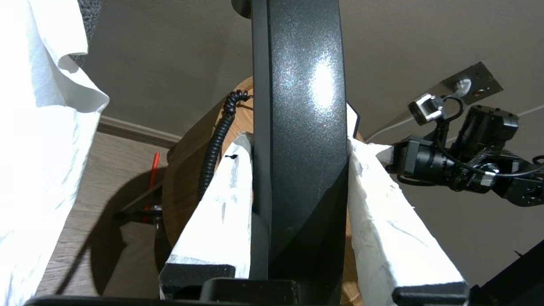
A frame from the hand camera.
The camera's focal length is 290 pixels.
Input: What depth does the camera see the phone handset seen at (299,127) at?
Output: 9.6 centimeters
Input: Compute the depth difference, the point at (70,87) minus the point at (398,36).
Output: -37.6 centimeters
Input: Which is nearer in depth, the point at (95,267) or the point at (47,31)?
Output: the point at (47,31)
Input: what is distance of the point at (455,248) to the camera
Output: 93.9 centimeters
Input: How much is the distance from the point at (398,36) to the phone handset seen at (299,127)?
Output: 58.7 centimeters
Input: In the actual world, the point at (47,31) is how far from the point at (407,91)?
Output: 76.6 centimeters
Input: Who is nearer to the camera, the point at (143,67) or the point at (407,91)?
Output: the point at (143,67)
